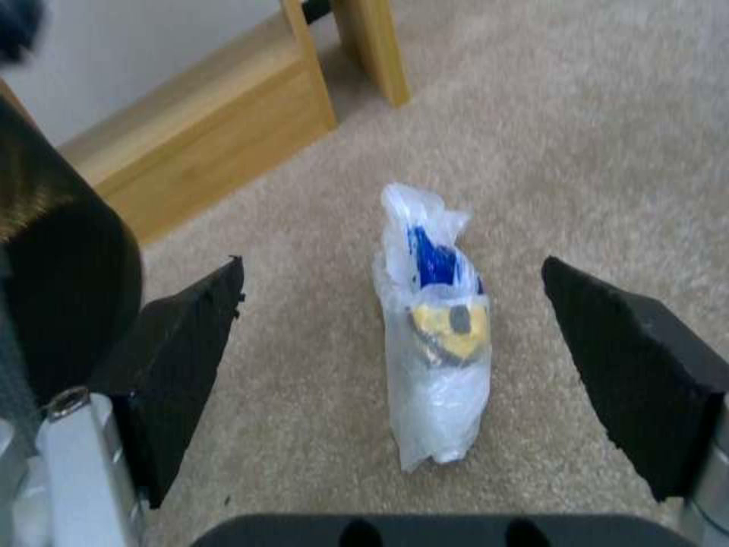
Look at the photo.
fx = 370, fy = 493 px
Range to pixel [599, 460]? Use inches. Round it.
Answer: 7 in
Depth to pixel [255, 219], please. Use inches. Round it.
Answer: 19 in
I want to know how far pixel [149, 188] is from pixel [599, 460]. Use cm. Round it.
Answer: 56 cm
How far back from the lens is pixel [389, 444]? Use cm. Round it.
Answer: 24 cm
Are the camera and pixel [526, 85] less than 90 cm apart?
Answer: Yes
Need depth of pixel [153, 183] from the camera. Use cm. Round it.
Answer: 52 cm
